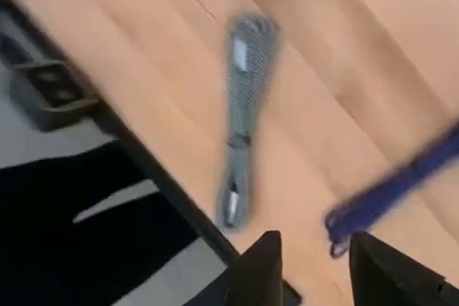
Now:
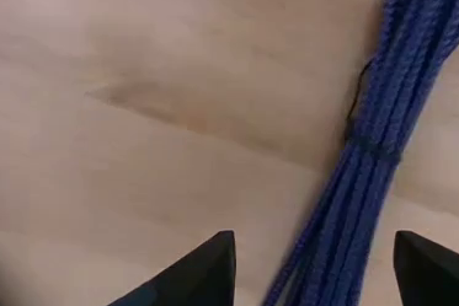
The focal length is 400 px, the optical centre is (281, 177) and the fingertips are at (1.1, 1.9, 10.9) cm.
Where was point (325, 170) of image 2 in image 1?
[393, 166]
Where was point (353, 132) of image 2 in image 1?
[414, 160]
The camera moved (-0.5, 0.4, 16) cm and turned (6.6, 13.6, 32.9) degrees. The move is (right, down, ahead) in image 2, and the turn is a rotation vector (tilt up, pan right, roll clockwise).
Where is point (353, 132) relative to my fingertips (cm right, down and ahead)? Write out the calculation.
Same point in image 1: (414, 160)
Lens distortion: small
Without the rotation = (414, 160) rotated by (-6.6, -13.6, -32.9) degrees = (303, 163)
Disparity in x = 303 - 353 = -50 px
Pixels from centre = 303 - 281 = 22 px
Depth = (focal length · move right - pixels from centre · move ahead) / disparity = (400 · (-0.5) - 22 · 16) / (-50) = (-200 - 352) / (-50) = -552 / (-50) = 11.0 cm
Right of the camera = (x - centre x) · depth / focal length = (353 - 281) · 11.0 / 400 = 2.0 cm
Down from the camera = (y - centre y) · depth / focal length = (132 - 177) · 11.0 / 400 = -1.2 cm
Offset = (right, down, depth) - fingertips = (2.0, -1.2, 11.0) - (1.1, 1.9, 10.9) = (0.9, -3.1, 0.1) cm
Between the fingers? no
